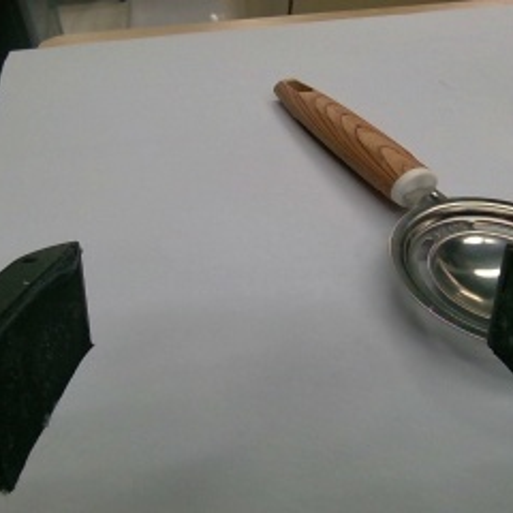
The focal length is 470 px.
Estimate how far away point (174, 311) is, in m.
0.163
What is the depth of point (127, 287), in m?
0.171
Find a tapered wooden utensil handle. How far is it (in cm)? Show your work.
Position in the image: (375, 154)
Opposite edges: (339, 154), (367, 122)
Size in the image = sqrt((367 - 339)^2 + (154 - 122)^2) = 43 px
True size ≈ 1.9 cm
Distance from the camera = focal length * true size / size in the image = 470 * 1.9 / 43 = 20.8 cm
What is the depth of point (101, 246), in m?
0.187
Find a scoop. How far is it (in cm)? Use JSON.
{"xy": [454, 234], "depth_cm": 16.5}
